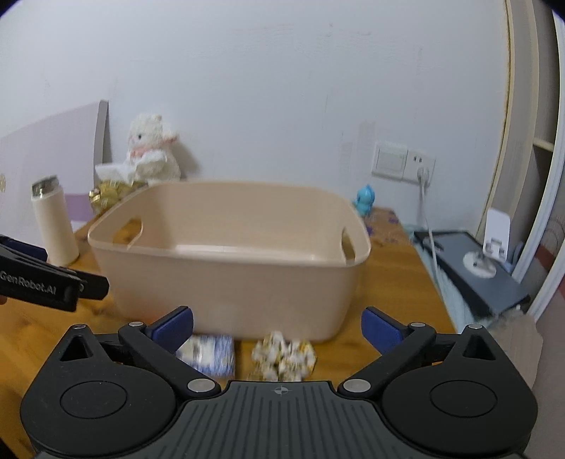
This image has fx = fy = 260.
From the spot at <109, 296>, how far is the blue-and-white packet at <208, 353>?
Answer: 19.3cm
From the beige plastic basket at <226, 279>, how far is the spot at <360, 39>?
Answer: 62.7cm
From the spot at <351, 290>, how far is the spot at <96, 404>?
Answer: 22.3cm
